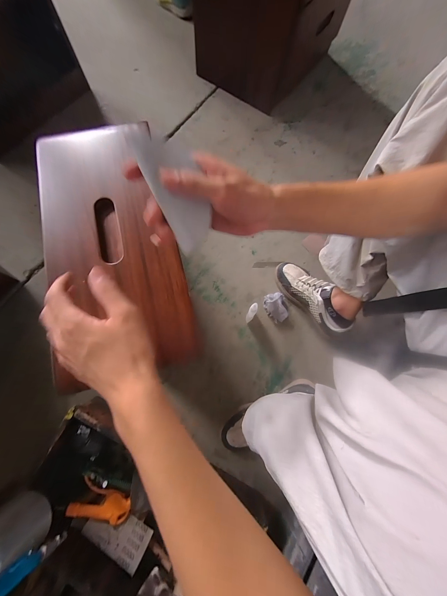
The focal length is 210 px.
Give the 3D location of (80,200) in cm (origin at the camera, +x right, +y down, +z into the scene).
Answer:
(-24.3, -16.1, 35.0)

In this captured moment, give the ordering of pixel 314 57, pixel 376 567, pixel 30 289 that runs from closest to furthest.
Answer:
pixel 376 567
pixel 30 289
pixel 314 57

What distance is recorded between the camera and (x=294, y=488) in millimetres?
180

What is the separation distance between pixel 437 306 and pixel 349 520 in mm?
365

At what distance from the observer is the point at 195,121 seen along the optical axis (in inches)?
33.87

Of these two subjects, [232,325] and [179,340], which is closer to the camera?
[179,340]

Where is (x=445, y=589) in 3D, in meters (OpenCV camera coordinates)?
(0.085, 0.113, 0.083)

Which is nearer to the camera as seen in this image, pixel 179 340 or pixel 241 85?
pixel 179 340

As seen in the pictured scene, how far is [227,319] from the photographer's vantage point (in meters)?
0.64

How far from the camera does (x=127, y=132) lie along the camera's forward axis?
1.333ft

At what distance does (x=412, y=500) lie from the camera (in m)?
0.10

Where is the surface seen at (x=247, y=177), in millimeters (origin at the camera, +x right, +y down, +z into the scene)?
(23, -122, 222)

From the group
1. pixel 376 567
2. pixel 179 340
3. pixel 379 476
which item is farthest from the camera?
pixel 179 340

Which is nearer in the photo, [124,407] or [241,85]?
[124,407]

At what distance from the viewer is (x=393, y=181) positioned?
0.27 meters

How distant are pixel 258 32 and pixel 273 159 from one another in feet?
1.24

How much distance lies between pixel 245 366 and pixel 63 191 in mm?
558

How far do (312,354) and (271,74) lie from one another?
1.05 m

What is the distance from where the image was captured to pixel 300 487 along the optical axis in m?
0.18

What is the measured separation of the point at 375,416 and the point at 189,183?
0.852 ft

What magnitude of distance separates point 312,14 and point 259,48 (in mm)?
185

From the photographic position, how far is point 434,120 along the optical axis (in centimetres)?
30.0

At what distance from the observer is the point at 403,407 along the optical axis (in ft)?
0.51
